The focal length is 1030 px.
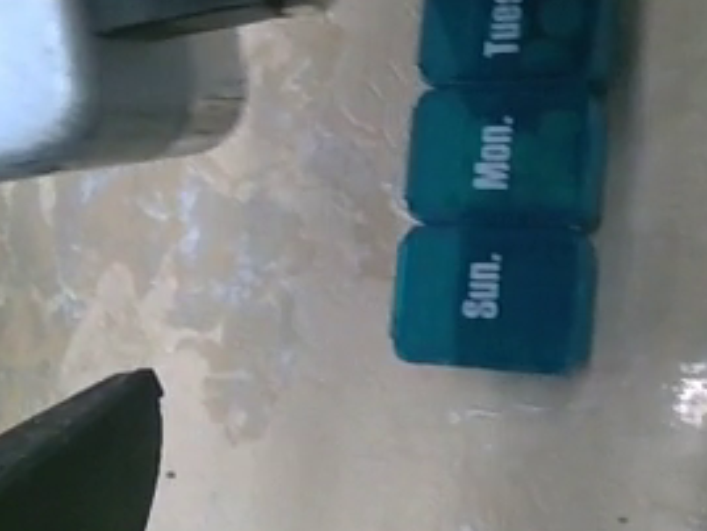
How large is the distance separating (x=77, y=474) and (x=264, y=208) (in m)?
0.140

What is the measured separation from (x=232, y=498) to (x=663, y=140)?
0.431 ft

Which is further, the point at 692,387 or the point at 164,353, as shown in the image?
the point at 164,353

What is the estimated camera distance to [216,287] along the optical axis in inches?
10.36

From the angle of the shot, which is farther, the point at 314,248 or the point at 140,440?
the point at 314,248

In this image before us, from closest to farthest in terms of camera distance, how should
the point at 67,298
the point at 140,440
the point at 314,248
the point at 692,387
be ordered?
the point at 140,440 < the point at 692,387 < the point at 314,248 < the point at 67,298

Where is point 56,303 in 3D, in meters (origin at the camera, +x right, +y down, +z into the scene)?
(-0.079, 0.010, 0.290)

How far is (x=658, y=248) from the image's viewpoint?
208 mm

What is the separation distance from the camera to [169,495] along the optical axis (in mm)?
262

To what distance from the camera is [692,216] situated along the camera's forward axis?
205 millimetres

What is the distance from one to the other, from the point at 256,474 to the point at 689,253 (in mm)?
115

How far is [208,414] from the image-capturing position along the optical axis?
25.9 centimetres

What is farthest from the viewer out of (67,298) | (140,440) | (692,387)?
(67,298)

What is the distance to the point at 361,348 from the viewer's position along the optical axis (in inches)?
9.45

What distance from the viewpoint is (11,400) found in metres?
0.292

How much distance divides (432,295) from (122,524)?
8.7 cm

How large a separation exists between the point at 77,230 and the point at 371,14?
101 millimetres

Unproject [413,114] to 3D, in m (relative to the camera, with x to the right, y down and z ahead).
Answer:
(0.013, -0.032, 0.216)

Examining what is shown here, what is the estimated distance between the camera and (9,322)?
0.297 m

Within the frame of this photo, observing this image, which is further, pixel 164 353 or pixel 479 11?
pixel 164 353

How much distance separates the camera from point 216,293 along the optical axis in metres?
0.263

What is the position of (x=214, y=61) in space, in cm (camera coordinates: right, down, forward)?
(-1.2, -1.7, 9.0)
